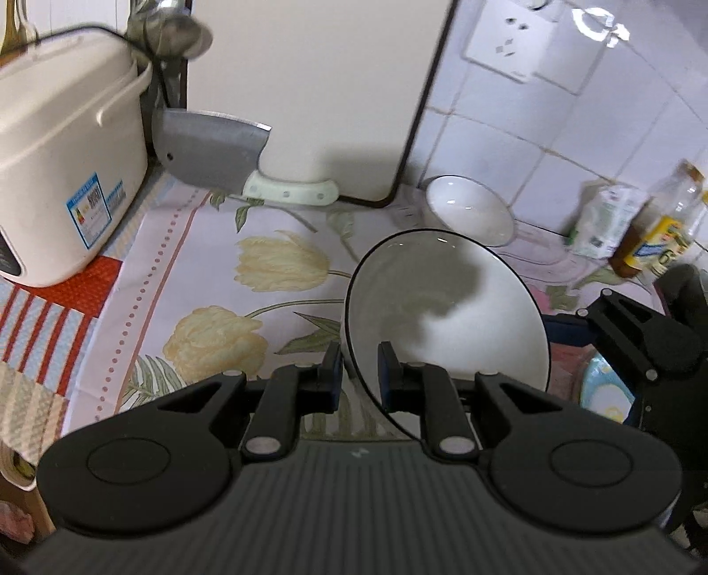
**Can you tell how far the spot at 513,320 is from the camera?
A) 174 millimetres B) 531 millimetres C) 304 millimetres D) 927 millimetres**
A

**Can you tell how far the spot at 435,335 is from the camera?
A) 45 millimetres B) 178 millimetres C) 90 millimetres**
B

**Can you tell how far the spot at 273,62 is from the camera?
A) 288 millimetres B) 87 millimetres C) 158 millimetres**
A

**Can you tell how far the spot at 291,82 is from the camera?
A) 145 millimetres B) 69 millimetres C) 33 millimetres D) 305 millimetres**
D

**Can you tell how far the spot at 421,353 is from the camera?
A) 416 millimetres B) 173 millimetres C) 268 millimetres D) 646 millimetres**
B

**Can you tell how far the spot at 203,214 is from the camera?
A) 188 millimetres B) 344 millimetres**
B

